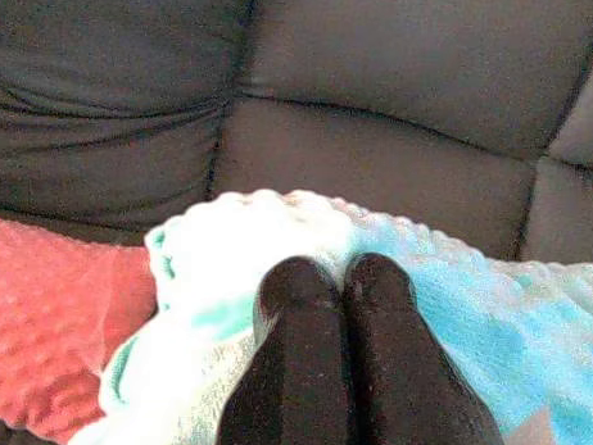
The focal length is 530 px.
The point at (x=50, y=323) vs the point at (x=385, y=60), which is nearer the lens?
point at (x=50, y=323)
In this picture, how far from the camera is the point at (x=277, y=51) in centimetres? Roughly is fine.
79
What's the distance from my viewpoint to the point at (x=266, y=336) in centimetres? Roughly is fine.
7
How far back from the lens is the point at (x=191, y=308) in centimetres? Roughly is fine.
12
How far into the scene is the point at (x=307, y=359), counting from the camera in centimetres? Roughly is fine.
7
